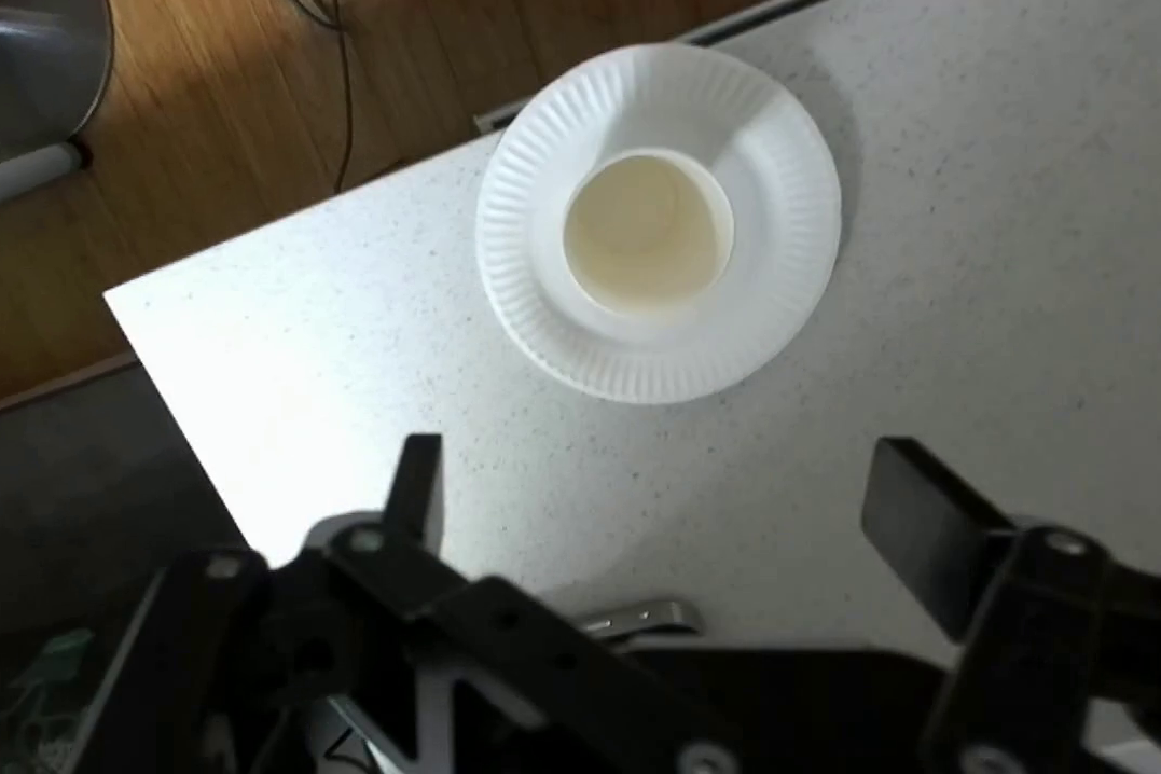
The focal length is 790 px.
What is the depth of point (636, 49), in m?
0.458
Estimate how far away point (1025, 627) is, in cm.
9.2
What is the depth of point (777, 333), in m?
0.525
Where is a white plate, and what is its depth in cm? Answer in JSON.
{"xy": [676, 96], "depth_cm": 47.1}
